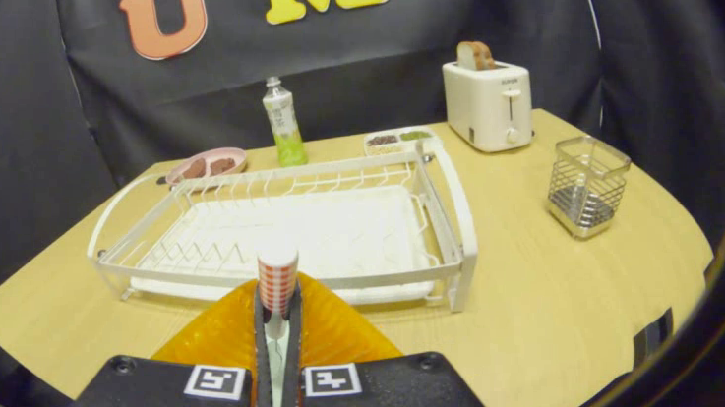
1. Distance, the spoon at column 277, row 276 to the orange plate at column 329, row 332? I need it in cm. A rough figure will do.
3 cm.
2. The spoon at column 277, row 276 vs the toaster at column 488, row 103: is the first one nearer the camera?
Yep.
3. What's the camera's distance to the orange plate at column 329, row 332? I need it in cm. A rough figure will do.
10 cm.
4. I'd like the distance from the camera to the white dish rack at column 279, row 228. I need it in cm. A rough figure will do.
43 cm.
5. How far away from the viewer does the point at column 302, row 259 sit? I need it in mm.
368 mm.
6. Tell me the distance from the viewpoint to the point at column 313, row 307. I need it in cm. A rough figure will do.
12 cm.
